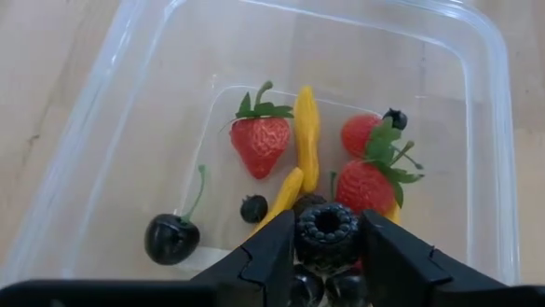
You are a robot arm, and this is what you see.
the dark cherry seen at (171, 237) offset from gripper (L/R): 7.2 cm left
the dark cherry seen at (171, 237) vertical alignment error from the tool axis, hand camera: 2.3 cm down
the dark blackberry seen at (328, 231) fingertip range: 0.8 cm
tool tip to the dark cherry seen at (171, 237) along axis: 2.7 cm
